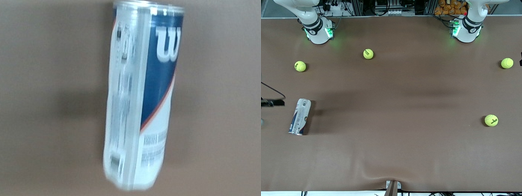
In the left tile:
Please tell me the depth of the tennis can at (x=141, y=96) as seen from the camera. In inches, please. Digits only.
11.7
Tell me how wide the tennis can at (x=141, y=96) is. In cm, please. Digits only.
6.9
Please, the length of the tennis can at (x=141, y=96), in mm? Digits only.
211
